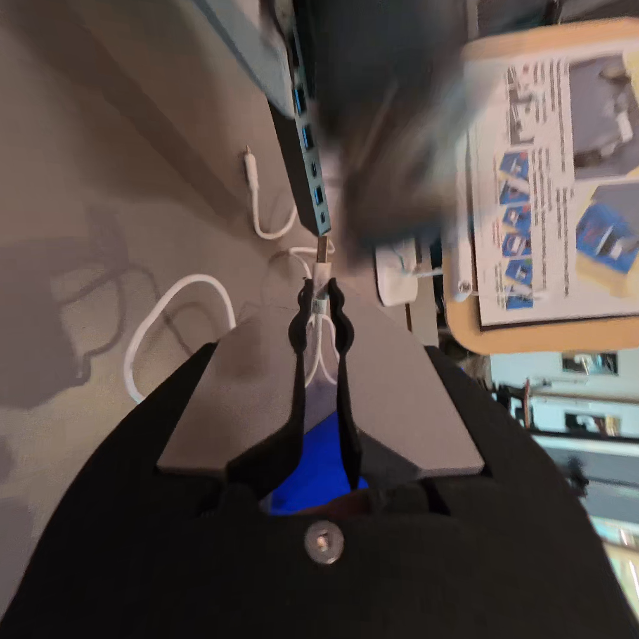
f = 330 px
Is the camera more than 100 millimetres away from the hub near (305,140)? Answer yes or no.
Yes
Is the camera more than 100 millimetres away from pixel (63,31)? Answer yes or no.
Yes
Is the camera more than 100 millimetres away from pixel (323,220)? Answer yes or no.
Yes
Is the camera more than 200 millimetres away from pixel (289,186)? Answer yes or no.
Yes
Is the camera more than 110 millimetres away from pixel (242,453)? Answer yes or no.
No
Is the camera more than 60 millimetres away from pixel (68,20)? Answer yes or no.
Yes
